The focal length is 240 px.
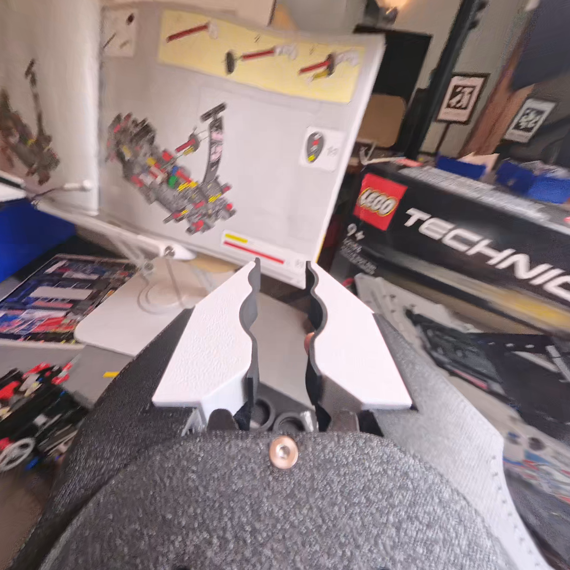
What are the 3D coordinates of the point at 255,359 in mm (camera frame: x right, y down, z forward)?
(-9, 23, 75)

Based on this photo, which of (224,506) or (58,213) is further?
(58,213)

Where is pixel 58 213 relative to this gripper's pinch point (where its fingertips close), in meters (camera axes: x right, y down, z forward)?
(-0.252, -0.065, 0.114)

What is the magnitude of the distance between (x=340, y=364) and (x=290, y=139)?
191 millimetres

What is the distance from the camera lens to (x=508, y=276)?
0.163 metres

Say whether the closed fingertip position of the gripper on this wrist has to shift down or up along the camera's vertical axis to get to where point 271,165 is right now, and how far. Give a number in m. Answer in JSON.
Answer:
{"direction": "up", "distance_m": 0.088}

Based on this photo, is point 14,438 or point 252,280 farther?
point 14,438

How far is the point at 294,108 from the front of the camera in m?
0.192

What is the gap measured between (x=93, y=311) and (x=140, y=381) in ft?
1.282

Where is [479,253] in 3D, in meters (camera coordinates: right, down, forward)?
(0.139, -0.022, 0.171)

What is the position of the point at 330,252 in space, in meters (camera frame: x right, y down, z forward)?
(0.054, -0.039, 0.284)

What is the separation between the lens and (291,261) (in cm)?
22.1

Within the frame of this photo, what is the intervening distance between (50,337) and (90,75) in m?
0.321

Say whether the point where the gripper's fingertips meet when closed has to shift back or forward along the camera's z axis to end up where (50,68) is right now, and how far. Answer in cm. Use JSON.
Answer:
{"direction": "forward", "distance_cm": 6.9}

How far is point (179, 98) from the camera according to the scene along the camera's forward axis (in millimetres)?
204

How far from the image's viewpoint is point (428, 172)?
0.690 feet

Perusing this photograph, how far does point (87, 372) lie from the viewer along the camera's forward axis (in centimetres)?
30.1

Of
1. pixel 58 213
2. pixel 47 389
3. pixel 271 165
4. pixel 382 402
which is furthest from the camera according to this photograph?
pixel 58 213

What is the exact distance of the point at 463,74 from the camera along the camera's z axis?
1717 mm

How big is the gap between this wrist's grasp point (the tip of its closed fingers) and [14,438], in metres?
0.284

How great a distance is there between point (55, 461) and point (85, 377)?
0.393 ft

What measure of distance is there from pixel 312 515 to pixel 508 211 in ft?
0.655

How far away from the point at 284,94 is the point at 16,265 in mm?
515

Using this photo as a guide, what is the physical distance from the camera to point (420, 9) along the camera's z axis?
2.777 m

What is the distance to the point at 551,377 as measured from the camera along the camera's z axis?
162 millimetres

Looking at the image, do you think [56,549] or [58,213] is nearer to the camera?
[56,549]

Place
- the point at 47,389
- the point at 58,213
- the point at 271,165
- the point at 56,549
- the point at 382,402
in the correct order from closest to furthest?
1. the point at 56,549
2. the point at 382,402
3. the point at 271,165
4. the point at 47,389
5. the point at 58,213
